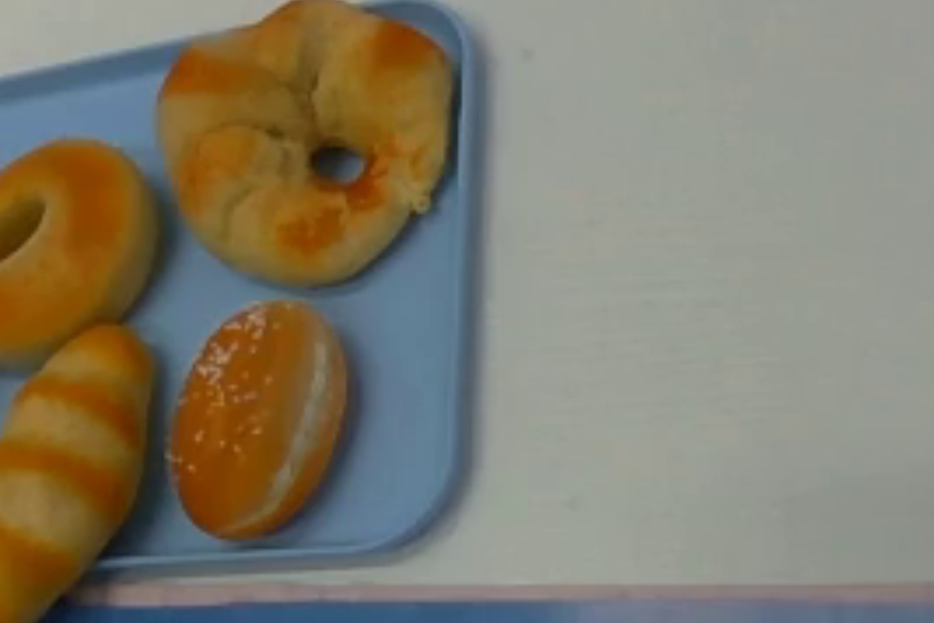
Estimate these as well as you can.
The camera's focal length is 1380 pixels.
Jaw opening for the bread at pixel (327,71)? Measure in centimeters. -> 10.7cm.
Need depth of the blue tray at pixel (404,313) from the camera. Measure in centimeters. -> 48.3cm.
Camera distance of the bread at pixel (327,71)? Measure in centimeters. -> 48.9cm.
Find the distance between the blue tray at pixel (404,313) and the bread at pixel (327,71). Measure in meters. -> 0.091m.
